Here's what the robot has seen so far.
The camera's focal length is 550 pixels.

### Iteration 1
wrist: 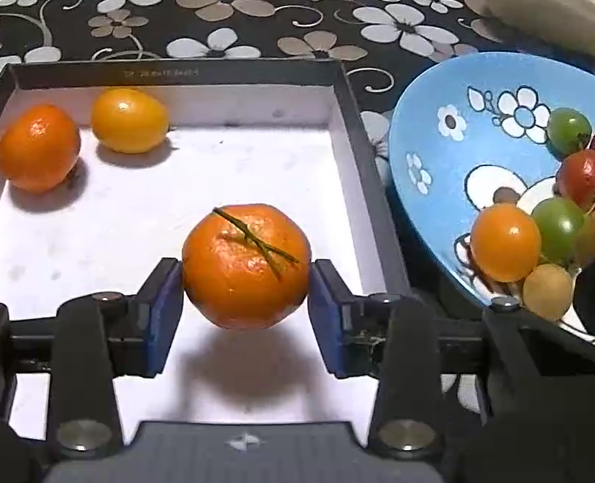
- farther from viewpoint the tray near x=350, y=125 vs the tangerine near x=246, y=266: the tray

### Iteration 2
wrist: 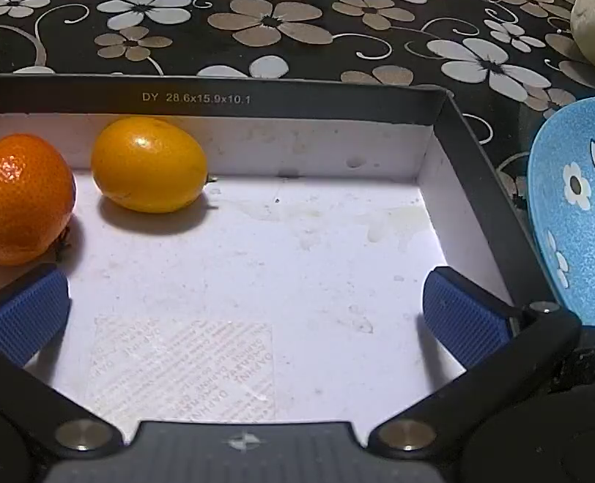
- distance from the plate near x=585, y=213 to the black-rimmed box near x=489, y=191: 3.0 inches
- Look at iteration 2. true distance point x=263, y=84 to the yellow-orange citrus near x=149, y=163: 1.9 inches
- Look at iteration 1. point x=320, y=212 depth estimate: 10.0 inches
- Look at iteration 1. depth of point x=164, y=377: 7.8 inches
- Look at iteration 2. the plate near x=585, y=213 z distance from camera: 8.1 inches
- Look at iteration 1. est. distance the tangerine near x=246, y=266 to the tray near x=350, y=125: 5.0 inches
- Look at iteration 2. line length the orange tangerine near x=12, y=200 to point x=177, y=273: 2.2 inches
